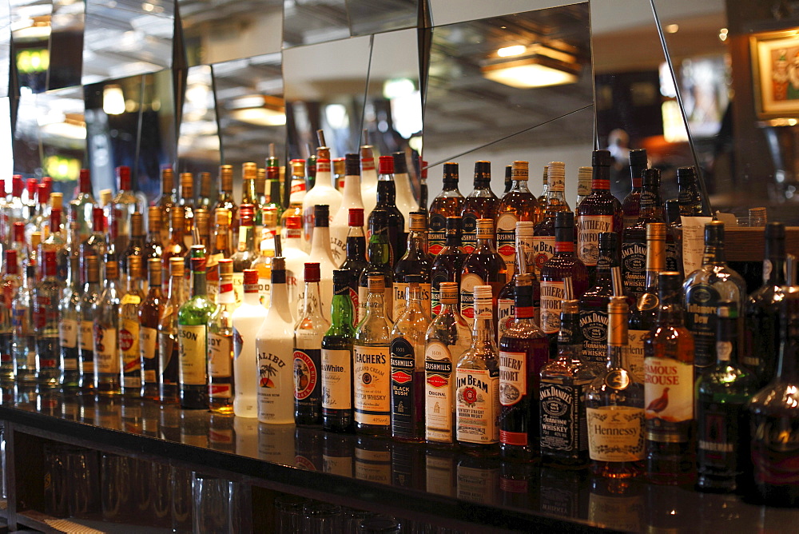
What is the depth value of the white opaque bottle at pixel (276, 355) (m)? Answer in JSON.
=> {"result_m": 2.07}
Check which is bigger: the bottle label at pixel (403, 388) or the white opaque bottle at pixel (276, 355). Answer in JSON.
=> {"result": "white opaque bottle"}
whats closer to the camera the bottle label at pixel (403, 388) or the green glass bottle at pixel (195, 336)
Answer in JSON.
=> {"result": "bottle label"}
